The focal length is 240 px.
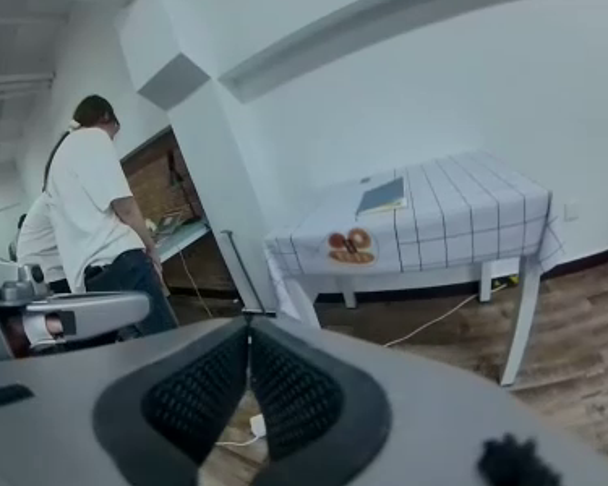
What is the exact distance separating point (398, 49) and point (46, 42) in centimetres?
325.0

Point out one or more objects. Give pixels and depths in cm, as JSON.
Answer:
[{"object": "notebook", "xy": [383, 193], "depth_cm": 79.8}]

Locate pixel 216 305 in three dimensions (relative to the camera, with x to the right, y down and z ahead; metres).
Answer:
(-0.717, 0.546, 1.992)

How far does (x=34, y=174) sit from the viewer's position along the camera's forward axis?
97.69 inches

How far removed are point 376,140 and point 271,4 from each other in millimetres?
761

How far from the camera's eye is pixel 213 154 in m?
1.14

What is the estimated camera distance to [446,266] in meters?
0.62

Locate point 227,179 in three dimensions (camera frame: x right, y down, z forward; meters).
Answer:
(-0.387, -0.325, 1.183)

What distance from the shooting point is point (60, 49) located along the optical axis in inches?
46.50

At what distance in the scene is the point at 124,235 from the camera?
0.69 metres

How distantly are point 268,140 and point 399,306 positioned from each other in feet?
3.84

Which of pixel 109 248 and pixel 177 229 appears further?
pixel 177 229

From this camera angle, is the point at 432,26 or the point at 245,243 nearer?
the point at 432,26

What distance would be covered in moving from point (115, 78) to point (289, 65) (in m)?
1.34

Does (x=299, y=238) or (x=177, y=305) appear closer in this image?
(x=299, y=238)

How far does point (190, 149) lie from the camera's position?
3.863ft

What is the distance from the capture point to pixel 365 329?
1335 millimetres

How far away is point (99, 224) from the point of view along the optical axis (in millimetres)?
634
